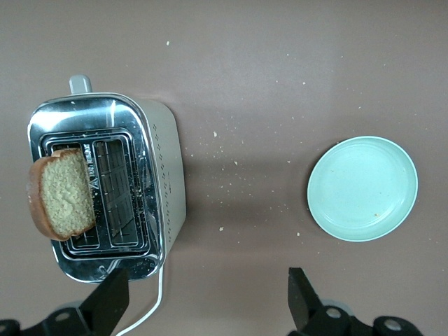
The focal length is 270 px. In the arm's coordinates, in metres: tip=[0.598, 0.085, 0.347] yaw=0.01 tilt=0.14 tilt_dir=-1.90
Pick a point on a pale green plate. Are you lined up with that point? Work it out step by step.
Pale green plate: pixel (362, 187)
Going straight down, the gripper lands at: (229, 162)
Error right in the picture ≈ 0.250 m
Error up in the picture ≈ -0.050 m
Picture right, in the arm's axes = (cos(yaw), sin(yaw)) = (cos(0.01), sin(0.01)) = (1.000, 0.010)
Picture up, in the arm's axes = (-sin(yaw), cos(yaw)) = (-0.010, 1.000)
Move = error right × picture right + error up × picture up = 0.250 × (1.000, 0.010) + (-0.050) × (-0.010, 1.000) = (0.251, -0.048) m
Target = tip + move = (0.598, 0.085) + (0.251, -0.048) = (0.849, 0.037) m
Length of the move = √(0.251² + (-0.048)²) = 0.256 m
Lined up (within 0.02 m)? 0.256 ≥ 0.02, so no
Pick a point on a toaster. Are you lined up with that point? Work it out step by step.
Toaster: pixel (105, 187)
Going straight down, the gripper lands at: (229, 162)
Error right in the picture ≈ -0.153 m
Error up in the picture ≈ 0.002 m
Picture right, in the arm's axes = (cos(yaw), sin(yaw)) = (cos(0.01), sin(0.01)) = (1.000, 0.010)
Picture up, in the arm's axes = (-sin(yaw), cos(yaw)) = (-0.010, 1.000)
Move = error right × picture right + error up × picture up = -0.153 × (1.000, 0.010) + 0.002 × (-0.010, 1.000) = (-0.153, 0.000) m
Target = tip + move = (0.598, 0.085) + (-0.153, 0.000) = (0.445, 0.085) m
Length of the move = √((-0.153)² + 0.000²) = 0.153 m
Lined up (within 0.02 m)? 0.153 ≥ 0.02, so no
